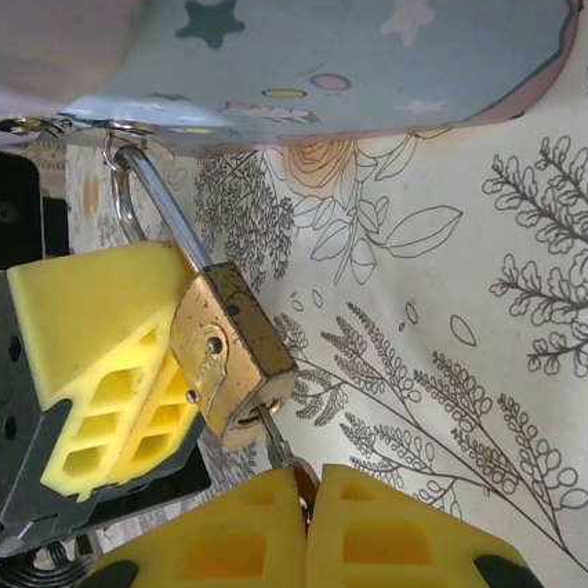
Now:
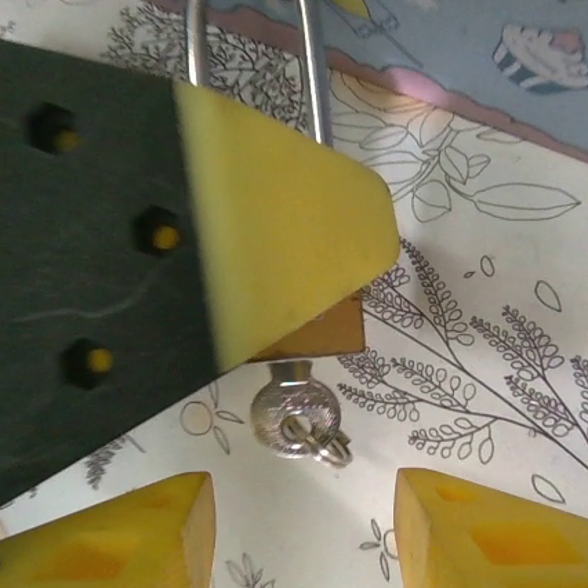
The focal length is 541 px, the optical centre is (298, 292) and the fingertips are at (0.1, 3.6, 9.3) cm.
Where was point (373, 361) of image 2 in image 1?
[364, 431]
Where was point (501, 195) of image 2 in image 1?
[404, 232]
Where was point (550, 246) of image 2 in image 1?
[451, 272]
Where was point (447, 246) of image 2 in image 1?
[382, 302]
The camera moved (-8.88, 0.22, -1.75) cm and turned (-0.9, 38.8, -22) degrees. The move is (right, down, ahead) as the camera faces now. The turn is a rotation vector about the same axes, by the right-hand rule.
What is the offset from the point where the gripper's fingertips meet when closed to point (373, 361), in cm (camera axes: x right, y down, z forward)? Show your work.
Match in image 1: (364, 431)
Lens distortion: small
Without the rotation = (364, 431) rotated by (0.9, -38.8, 22) degrees = (-101, 385)
Shift in x = -101 - 373 = -474 px
Pixels from centre = -101 - 298 = -399 px
Depth = (focal length · move right - pixels from centre · move ahead) / shift = (541 · (-8.88) - (-399) · (-1.75)) / (-474) = (-4804.08 - 698.25) / (-474) = -5502.33 / (-474) = 11.6 cm
Right of the camera = (x - centre x) · depth / focal length = (373 - 298) · 11.6 / 541 = 1.6 cm
Down from the camera = (y - centre y) · depth / focal length = (361 - 292) · 11.6 / 541 = 1.5 cm
From the fingertips = (right, down, depth) - fingertips = (1.6, 1.5, 11.6) - (0.1, 3.6, 9.3) = (1.5, -2.1, 2.3) cm
Between the fingers? no
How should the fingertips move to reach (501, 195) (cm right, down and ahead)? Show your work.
Match in image 1: (404, 232)
Lens distortion: small
Without the rotation = (404, 232) rotated by (0.9, -38.8, 22) degrees = (44, 189)
Shift in x = 44 - 501 = -457 px
Pixels from centre = 44 - 298 = -254 px
Depth = (focal length · move right - pixels from centre · move ahead) / shift = (541 · (-8.88) - (-254) · (-1.75)) / (-457) = (-4804.08 - 444.5) / (-457) = -5248.58 / (-457) = 11.5 cm
Right of the camera = (x - centre x) · depth / focal length = (501 - 298) · 11.5 / 541 = 4.3 cm
Down from the camera = (y - centre y) · depth / focal length = (195 - 292) · 11.5 / 541 = -2.1 cm
From the fingertips = (right, down, depth) - fingertips = (4.3, -2.1, 11.5) - (0.1, 3.6, 9.3) = (4.2, -5.7, 2.2) cm
Between the fingers? no
